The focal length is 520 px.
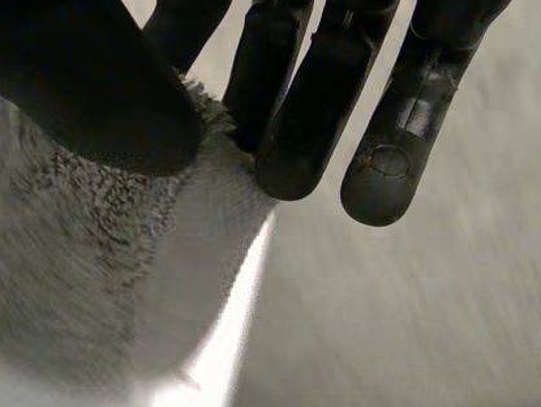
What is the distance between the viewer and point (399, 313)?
2.299 feet

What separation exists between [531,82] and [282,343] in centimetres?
45.3

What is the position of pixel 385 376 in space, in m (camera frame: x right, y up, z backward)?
(0.162, -0.247, -0.751)

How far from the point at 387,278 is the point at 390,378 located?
0.561 ft

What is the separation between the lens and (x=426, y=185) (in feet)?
2.038

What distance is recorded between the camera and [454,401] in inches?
29.81

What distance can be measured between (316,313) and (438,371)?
0.189 metres

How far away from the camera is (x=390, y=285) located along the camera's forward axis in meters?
0.683

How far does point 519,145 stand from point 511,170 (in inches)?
1.15

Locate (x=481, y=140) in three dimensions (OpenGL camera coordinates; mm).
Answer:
(230, 69, -592)

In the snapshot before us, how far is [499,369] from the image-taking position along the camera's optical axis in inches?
28.47

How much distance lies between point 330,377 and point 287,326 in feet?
0.354

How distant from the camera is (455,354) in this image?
0.719 m

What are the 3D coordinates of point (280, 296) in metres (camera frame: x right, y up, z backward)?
(0.013, -0.128, -0.711)

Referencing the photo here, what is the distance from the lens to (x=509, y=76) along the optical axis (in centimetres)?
56.1

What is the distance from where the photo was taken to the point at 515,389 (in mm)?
735

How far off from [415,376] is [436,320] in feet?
0.333

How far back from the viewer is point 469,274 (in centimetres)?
66.5
